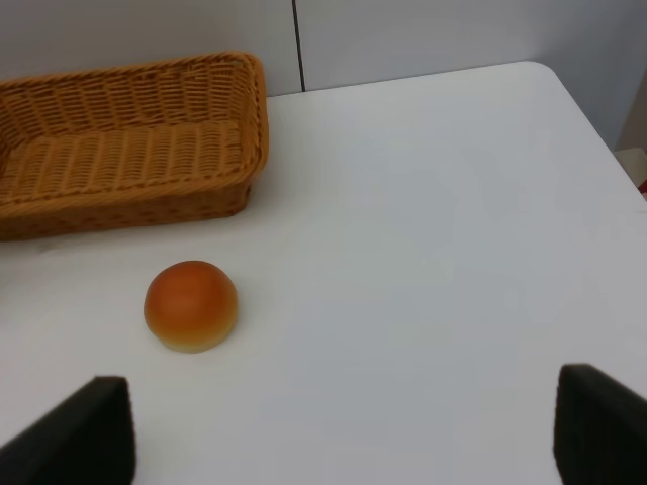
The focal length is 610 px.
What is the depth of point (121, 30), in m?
0.586
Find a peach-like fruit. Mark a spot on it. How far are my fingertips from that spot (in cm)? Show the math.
Where the fingertips would meet: at (346, 403), depth: about 12.0 cm
Peach-like fruit: at (191, 305), depth: about 42.2 cm
Forward = object depth - fingertip depth = 42.2 - 12.0 = 30.2 cm
Right of the fingertips: about -9.5 cm
Down from the fingertips: about 1.0 cm
Distance = sqrt(forward^2 + right^2 + down^2) = sqrt(30.2^2 + (-9.5)^2 + 1.0^2) = 31.7 cm
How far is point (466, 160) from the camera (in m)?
0.567
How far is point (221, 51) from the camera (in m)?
0.610
